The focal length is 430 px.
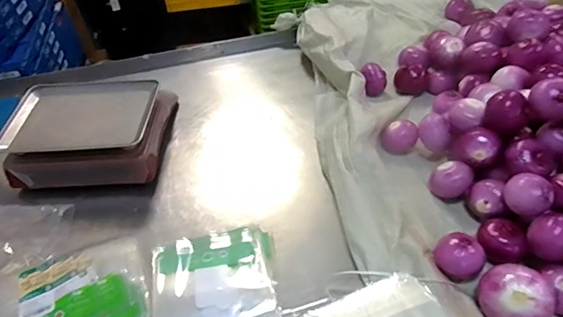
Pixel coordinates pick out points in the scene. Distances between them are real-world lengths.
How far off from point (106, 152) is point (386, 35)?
89.8 cm

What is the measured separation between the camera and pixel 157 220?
90.7cm

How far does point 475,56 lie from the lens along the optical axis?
3.519 ft

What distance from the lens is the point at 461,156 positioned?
90.1cm

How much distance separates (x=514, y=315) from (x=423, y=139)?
0.414 meters

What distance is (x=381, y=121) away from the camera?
100.2cm

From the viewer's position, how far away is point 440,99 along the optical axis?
107.4 centimetres

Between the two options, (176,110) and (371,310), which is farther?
(176,110)

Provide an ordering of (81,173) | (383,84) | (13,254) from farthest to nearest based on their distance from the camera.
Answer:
(383,84)
(81,173)
(13,254)

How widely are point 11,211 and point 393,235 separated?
809 millimetres

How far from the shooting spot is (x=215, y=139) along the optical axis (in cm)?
108.8

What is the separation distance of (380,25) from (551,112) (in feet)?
2.194

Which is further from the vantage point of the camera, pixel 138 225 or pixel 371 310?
pixel 138 225

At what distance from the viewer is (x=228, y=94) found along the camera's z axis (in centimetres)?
123.6

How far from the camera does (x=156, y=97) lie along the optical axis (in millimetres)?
1017

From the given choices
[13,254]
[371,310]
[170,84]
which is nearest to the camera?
[371,310]

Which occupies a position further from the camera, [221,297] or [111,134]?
[111,134]

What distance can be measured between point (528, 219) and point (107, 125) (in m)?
0.882

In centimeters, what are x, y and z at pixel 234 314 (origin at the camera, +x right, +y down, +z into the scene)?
(-7.9, 26.3, 71.1)

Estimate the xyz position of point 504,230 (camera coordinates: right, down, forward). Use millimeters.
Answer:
(396, 128, 767)

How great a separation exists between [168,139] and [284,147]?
0.984 ft

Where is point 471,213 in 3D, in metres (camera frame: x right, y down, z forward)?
(0.364, 0.106, 0.828)

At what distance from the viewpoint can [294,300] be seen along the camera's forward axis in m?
0.745
